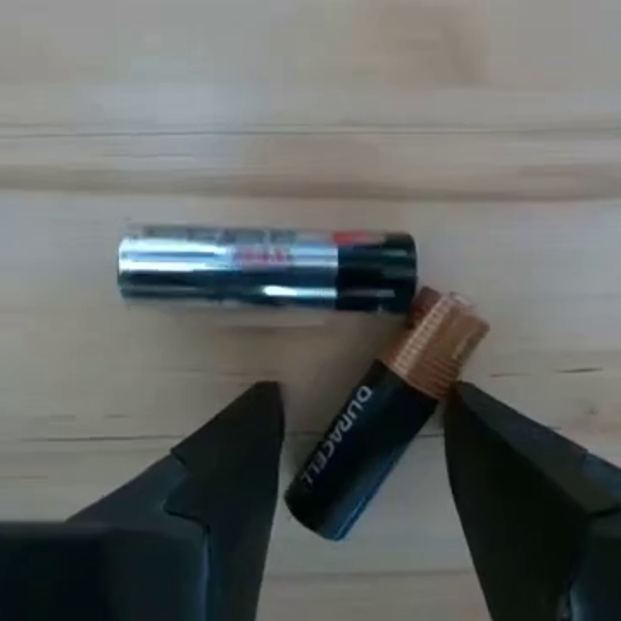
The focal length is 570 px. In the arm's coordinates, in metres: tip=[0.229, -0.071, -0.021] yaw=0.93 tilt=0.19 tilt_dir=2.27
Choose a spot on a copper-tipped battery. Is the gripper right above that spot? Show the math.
Copper-tipped battery: at (402, 388)
Going straight down, the gripper lands at: (358, 412)
Offset right in the picture ~ 0.005 m
Offset up in the picture ~ 0.009 m
Picture right, in the arm's axes = (cos(yaw), sin(yaw)) = (cos(0.93), sin(0.93)) = (0.598, 0.802)
Picture up, in the arm's axes = (-sin(yaw), cos(yaw)) = (-0.802, 0.598)
Move = offset right * picture right + offset up * picture up = 0.005 * (0.598, 0.802) + 0.009 * (-0.802, 0.598) = (-0.004, 0.009) m
New position = tip + move = (0.229, -0.071) + (-0.004, 0.009) = (0.225, -0.062) m
Length of the move = sqrt((-0.004)**2 + 0.009**2) = 0.010 m
Lined up (within 0.02 m)? 0.010 < 0.02, so yes
